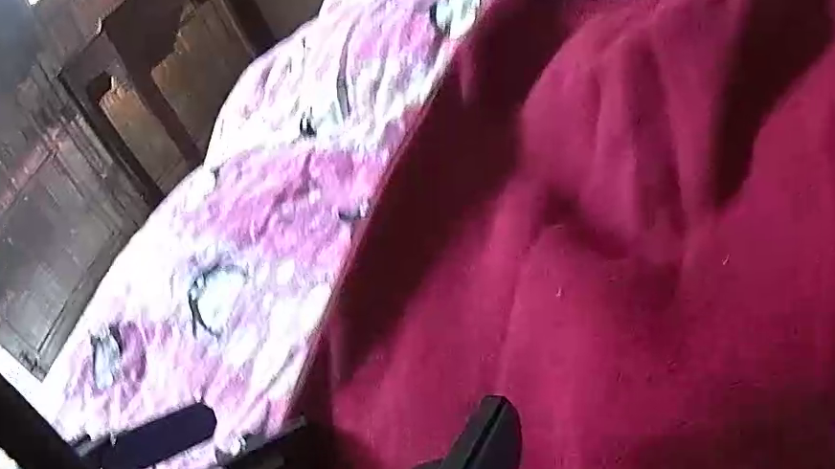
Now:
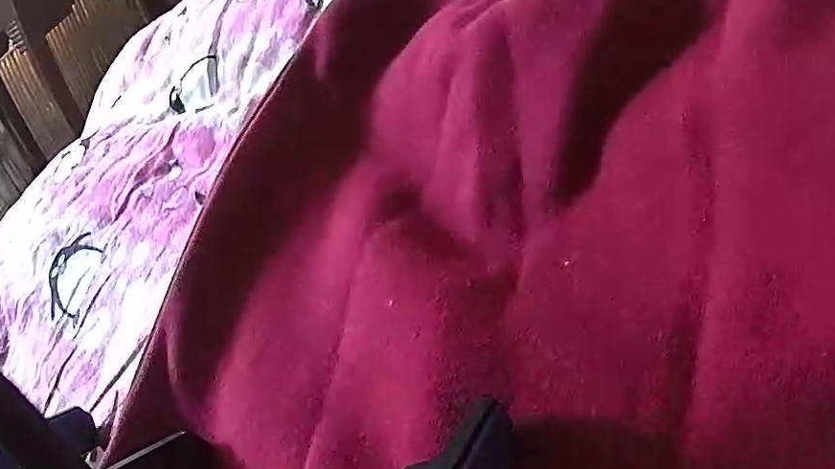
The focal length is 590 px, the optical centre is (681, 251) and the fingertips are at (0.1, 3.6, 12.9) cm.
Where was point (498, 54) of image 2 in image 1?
[644, 70]
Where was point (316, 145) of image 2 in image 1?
[469, 163]
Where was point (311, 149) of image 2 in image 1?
[465, 167]
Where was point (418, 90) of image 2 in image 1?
[567, 107]
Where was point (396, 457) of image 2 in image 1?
[555, 450]
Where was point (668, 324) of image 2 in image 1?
[824, 316]
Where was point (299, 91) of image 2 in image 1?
[447, 114]
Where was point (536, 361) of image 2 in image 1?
[700, 355]
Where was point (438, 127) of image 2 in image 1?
[591, 141]
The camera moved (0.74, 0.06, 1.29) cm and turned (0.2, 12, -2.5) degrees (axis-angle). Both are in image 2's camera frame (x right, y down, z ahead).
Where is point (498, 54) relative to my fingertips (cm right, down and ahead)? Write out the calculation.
Match in image 1: (644, 70)
Lens distortion: too large to triangulate
Estimated depth ≈ 16.9 cm
Right of the camera ≈ -5.7 cm
Down from the camera ≈ -6.1 cm
Offset = (right, down, depth) - fingertips = (-5.7, -6.1, 16.9) - (0.1, 3.6, 12.9) = (-5.8, -9.7, 4.0) cm
Would the fingertips close on that exact spot? no
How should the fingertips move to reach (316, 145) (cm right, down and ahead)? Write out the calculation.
Match in image 1: (469, 163)
Lens distortion: too large to triangulate
Estimated depth ≈ 17.7 cm
Right of the camera ≈ -12.9 cm
Down from the camera ≈ -3.8 cm
Offset = (right, down, depth) - fingertips = (-12.9, -3.8, 17.7) - (0.1, 3.6, 12.9) = (-13.0, -7.4, 4.8) cm
Would the fingertips close on that exact spot? no
